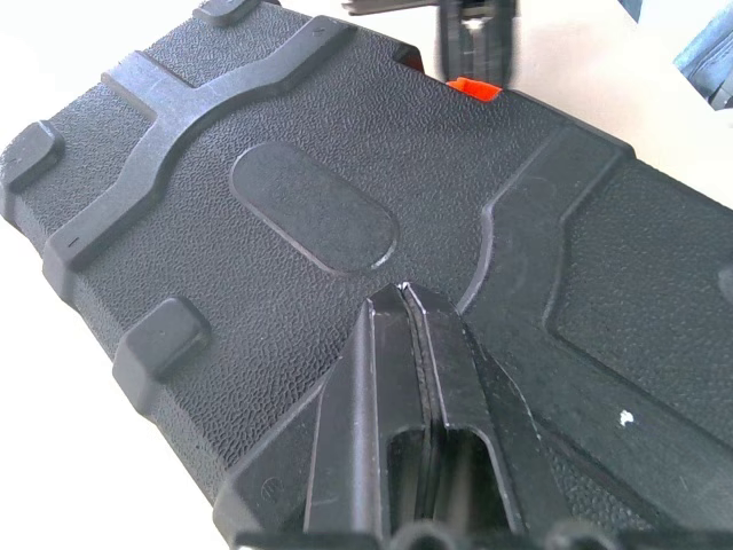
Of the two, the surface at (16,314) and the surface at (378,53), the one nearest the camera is the surface at (378,53).
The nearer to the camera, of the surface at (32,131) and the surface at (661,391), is the surface at (661,391).
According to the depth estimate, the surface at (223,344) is 116 mm from the camera.
